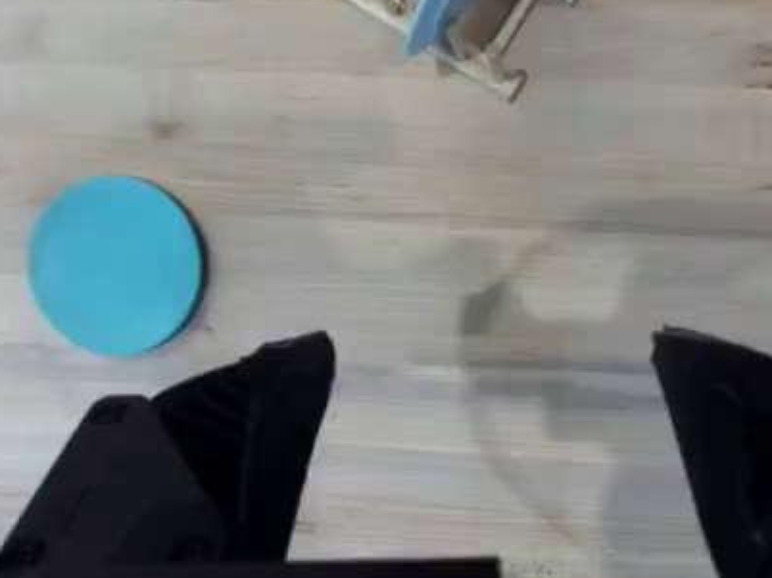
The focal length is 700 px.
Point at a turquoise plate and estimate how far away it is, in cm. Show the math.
Location: (118, 265)
Edge pixels: (27, 266), (208, 266)
Span in the image = 208 - 27 = 181 px
True span ≈ 12.1 cm
Distance = focal length × true span / span in the image = 700 × 12.1 / 181 = 46.8 cm
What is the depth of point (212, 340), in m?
0.46
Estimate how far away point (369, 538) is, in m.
0.46
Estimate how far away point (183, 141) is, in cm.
45.0
